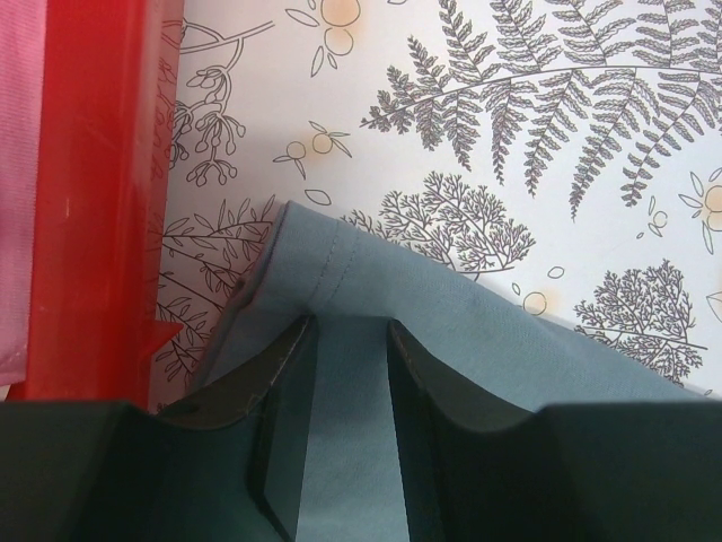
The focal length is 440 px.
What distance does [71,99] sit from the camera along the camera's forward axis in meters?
0.065

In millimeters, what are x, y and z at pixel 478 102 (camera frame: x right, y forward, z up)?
(43, 150, 59)

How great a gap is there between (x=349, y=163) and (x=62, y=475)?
0.129 metres

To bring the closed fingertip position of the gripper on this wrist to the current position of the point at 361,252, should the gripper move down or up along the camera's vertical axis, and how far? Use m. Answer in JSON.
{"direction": "up", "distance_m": 0.025}

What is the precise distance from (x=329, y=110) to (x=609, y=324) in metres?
0.129

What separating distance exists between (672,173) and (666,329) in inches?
2.31

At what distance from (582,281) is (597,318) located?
1.6 centimetres

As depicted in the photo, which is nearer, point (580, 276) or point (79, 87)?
point (79, 87)

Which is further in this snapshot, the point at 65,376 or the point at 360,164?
the point at 360,164

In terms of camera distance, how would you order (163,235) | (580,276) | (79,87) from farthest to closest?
(580,276)
(163,235)
(79,87)

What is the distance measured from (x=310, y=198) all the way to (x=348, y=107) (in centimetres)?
3.2

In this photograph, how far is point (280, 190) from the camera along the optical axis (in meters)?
0.147

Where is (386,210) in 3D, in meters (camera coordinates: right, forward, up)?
(0.012, 0.151, 0.022)

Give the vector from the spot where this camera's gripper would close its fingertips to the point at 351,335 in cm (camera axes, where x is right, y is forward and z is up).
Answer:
(0.1, 0.1, -0.3)

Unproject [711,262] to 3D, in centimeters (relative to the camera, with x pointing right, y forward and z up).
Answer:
(13.8, 16.7, 0.5)

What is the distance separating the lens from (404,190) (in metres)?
0.151

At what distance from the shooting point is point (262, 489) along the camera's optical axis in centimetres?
6.7

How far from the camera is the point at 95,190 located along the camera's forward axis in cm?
6.7

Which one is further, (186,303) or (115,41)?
(186,303)

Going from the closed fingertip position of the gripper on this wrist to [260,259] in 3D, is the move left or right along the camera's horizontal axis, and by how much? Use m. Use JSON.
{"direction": "left", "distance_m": 0.029}

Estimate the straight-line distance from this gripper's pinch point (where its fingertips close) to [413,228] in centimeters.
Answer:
4.1

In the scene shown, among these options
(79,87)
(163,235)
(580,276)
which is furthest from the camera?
(580,276)

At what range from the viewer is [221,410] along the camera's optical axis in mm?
74

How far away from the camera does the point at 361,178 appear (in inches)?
5.87

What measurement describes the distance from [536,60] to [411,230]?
73 millimetres

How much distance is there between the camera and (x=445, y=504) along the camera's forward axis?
60 mm

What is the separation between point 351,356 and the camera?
0.151 m
